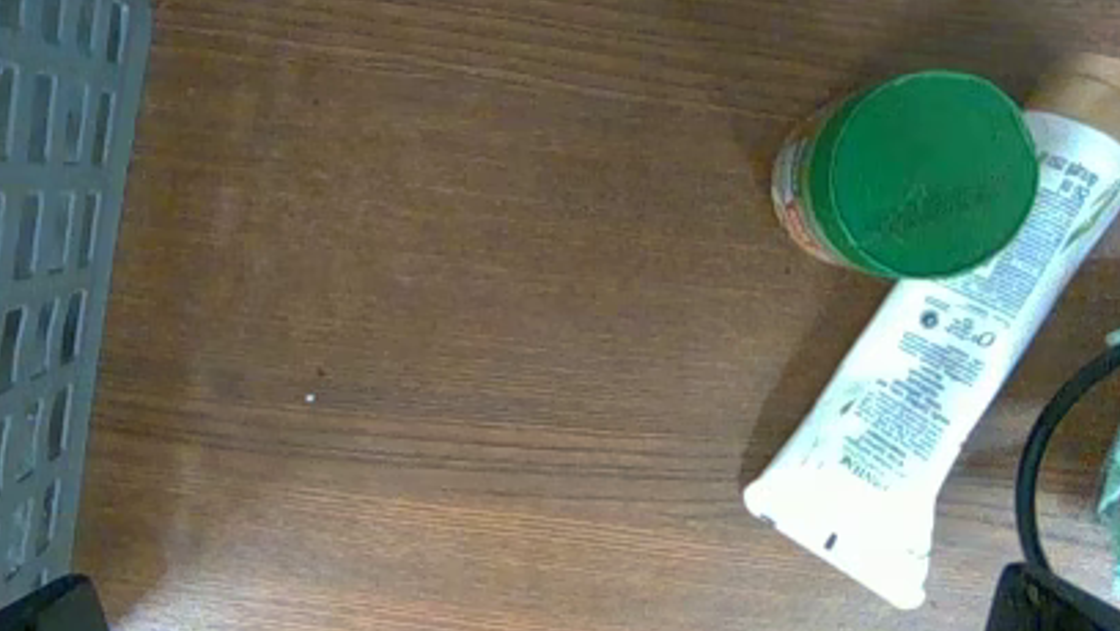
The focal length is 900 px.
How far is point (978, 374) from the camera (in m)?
0.313
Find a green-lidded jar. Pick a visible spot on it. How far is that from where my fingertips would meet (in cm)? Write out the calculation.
Where the fingertips would meet: pixel (547, 622), depth ≈ 9.5 cm
Green-lidded jar: pixel (910, 165), depth ≈ 27.6 cm
Ahead = object depth - fingertip depth = 27.6 - 9.5 = 18.1 cm
Right of the fingertips ≈ 11.1 cm
Down from the fingertips ≈ -7.8 cm
Straight-line distance = √(ahead² + right² + down²) = √(18.1² + 11.1² + (-7.8)²) = 22.6 cm
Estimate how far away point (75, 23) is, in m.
0.287
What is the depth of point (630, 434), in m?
0.373
